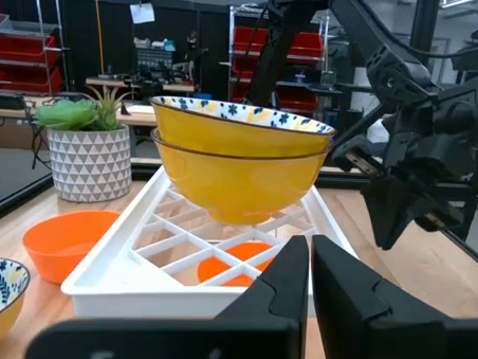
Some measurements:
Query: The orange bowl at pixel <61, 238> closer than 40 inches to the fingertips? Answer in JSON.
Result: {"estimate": true}
